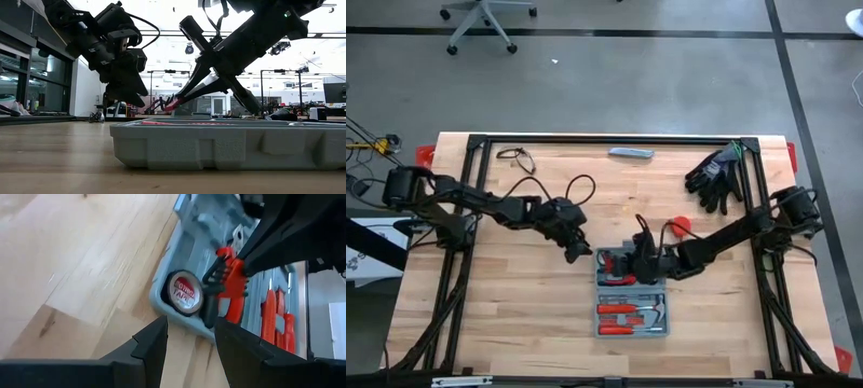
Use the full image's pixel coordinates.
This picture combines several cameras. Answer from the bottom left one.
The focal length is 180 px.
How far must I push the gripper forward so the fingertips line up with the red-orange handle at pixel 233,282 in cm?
4.4 centimeters from the fingertips.
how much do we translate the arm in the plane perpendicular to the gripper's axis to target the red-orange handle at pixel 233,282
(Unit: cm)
Shift 3.9 centimeters to the right and 1.3 centimeters up.
